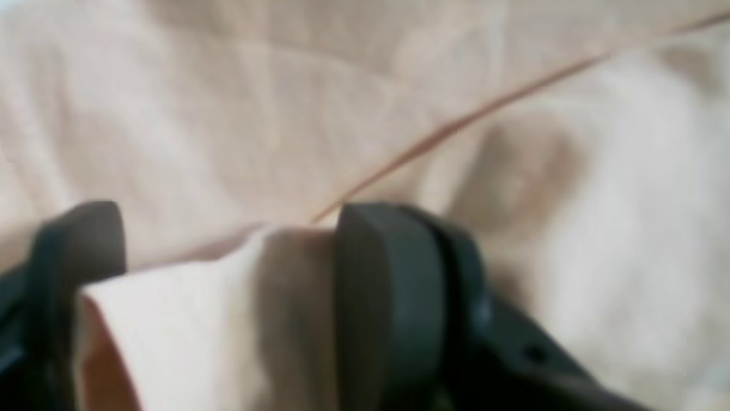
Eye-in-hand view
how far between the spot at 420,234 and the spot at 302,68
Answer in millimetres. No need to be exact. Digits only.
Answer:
57
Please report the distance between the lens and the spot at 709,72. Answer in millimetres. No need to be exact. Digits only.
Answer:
136
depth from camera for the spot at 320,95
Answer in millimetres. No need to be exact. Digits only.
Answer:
135
